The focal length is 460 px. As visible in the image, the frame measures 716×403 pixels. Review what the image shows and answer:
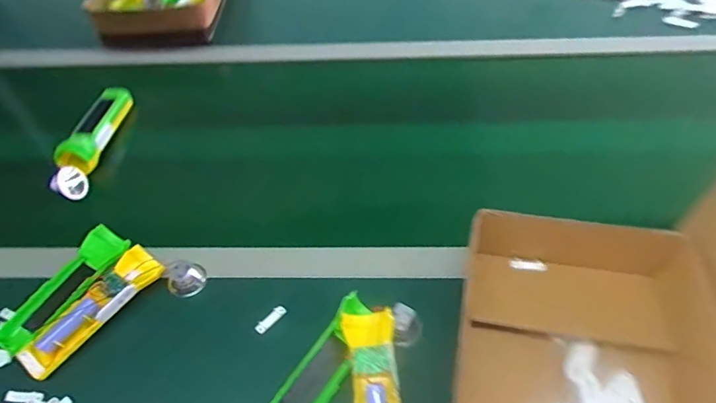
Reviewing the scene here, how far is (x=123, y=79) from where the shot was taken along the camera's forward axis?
0.785m

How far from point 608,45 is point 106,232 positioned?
2.851ft

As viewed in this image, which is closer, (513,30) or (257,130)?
(257,130)

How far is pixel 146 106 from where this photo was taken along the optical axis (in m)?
0.790

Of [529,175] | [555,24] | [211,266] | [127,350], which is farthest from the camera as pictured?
[555,24]

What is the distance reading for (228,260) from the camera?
59.3 cm

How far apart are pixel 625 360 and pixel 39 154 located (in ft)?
2.924

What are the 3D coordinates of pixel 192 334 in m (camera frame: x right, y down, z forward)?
(-0.190, 0.153, 0.532)

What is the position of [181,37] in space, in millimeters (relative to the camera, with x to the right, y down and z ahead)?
(-330, -306, 865)

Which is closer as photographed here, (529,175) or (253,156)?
(529,175)

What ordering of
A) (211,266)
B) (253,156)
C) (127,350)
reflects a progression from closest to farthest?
1. (127,350)
2. (211,266)
3. (253,156)

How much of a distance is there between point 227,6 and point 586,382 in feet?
3.148

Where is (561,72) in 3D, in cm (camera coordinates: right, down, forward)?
(34.9, -22.2, 79.6)

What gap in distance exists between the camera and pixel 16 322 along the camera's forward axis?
51.9cm

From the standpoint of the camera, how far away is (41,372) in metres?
0.489

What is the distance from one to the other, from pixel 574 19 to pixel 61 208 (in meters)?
1.097

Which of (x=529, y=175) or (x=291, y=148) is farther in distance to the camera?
(x=291, y=148)

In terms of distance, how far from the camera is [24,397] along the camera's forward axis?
18.98 inches

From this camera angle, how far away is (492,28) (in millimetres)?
1021

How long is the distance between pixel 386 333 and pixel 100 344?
1.041 feet

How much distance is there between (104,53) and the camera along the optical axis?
0.852 meters

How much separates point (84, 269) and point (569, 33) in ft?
3.184

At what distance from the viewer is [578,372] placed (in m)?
0.465
